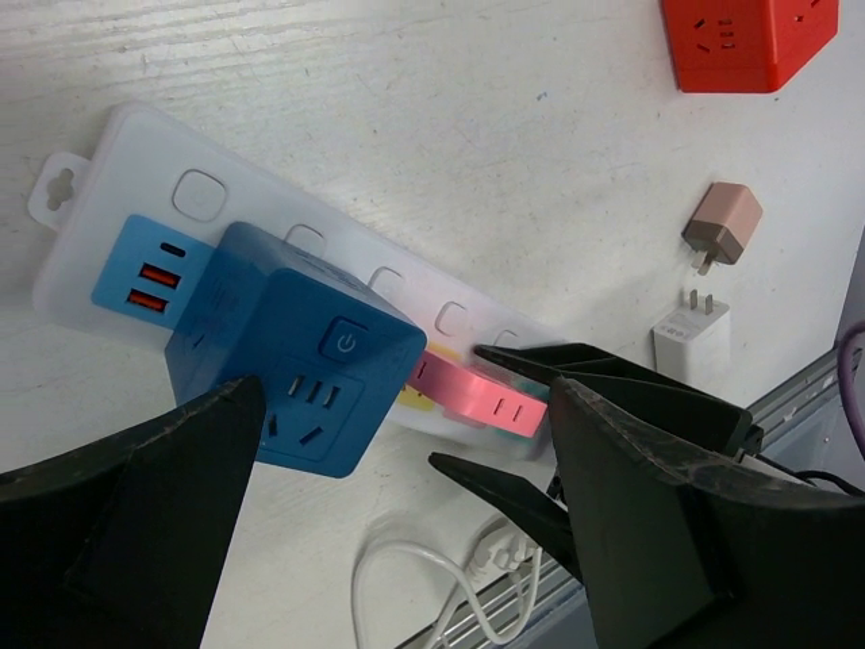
Knock the white power strip at (x=157, y=169) into the white charger at (x=692, y=338): which way does the white charger at (x=692, y=338) go on camera, left or right?
[A] right
[B] left
[A] right
After rotating the image a quarter turn to the right, would the white power strip at (x=157, y=169) sit below or above the small tan charger at (x=722, y=226)?
[A] above
[B] below
[A] above
If the rule is 'grab the white power strip at (x=157, y=169) unless it is farther from the camera than the white charger at (x=692, y=338)', should the white power strip at (x=157, y=169) be grabbed?
[A] yes
[B] no
[A] yes
Measuring sideways from the white charger at (x=692, y=338), which edge of the frame, left or right, could a ruler reach only in the longest distance?
[A] right
[B] left
[B] left
After turning the picture upside down, would the white charger at (x=692, y=338) end up nearer the bottom edge than the small tan charger at (x=722, y=226)?
[A] no
[B] yes
[A] no
If the photo were rotated 90 degrees clockwise, which would be further right: the white charger at (x=692, y=338) or the small tan charger at (x=722, y=226)?
[A] the small tan charger
[B] the white charger
[A] the small tan charger
